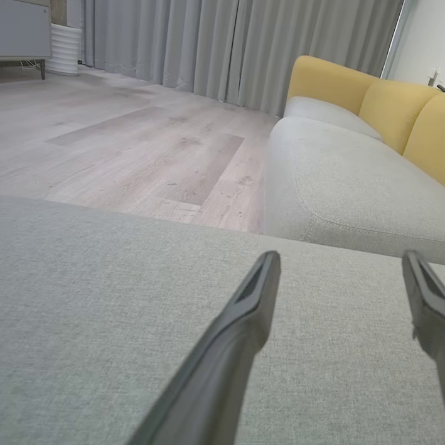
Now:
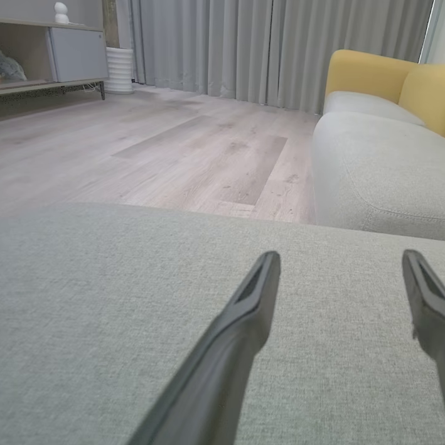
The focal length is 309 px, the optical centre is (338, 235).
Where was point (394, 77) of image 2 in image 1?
[355, 89]
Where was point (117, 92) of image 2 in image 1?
[60, 73]
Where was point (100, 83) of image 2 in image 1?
[41, 61]
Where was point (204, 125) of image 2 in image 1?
[154, 117]
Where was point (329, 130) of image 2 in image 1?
[284, 135]
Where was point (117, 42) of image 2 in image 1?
[64, 20]
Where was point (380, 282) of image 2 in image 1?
[302, 297]
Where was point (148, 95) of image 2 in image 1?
[95, 79]
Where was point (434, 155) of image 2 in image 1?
[383, 169]
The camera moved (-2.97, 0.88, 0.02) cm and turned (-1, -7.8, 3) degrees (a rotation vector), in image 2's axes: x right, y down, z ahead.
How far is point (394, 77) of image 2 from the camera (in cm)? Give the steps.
Match in image 1: (355, 89)
Lens distortion: small
Without the rotation = (355, 89) rotated by (1, 7.8, -3) degrees = (390, 78)
Parallax in x = 390 - 394 = -4 px, too small to triangulate
Estimated depth: about 251.2 cm
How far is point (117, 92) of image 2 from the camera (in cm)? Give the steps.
Match in image 1: (60, 73)
Lens distortion: too large to triangulate
Estimated depth: about 253.8 cm
